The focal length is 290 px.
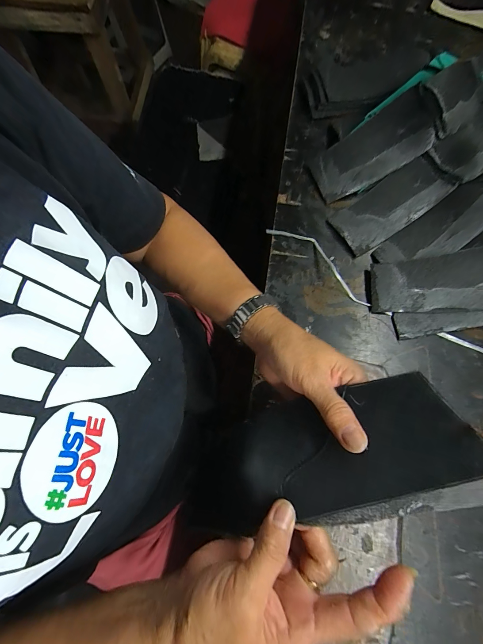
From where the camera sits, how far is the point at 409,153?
0.388 m

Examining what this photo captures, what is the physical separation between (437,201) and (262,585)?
46.1 centimetres

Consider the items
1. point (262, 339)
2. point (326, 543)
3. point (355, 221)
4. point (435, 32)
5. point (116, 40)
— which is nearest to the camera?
point (326, 543)

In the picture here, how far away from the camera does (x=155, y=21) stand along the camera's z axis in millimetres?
1781

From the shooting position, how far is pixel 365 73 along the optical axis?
471 millimetres

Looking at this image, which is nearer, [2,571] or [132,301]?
[2,571]

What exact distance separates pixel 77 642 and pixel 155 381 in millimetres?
184

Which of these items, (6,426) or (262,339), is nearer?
(6,426)

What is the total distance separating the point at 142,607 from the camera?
0.206 meters

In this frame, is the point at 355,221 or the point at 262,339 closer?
the point at 262,339

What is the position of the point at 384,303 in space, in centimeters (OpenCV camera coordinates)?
(18.0, -2.4, 35.9)

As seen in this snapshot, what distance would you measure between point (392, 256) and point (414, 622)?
1.276ft

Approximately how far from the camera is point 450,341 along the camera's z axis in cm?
35.4

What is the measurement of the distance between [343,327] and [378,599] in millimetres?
250

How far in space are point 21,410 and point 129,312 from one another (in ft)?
0.291

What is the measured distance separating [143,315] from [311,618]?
0.232 m

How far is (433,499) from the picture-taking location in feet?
0.671

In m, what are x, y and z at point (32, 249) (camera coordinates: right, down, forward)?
(-0.118, -0.041, 0.162)

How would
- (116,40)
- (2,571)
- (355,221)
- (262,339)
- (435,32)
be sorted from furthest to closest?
(116,40) → (435,32) → (355,221) → (262,339) → (2,571)

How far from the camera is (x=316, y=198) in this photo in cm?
41.4

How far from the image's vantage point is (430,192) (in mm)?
390

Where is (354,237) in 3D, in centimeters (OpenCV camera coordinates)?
(15.2, -11.4, 38.7)

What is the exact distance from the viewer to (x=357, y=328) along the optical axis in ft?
1.173
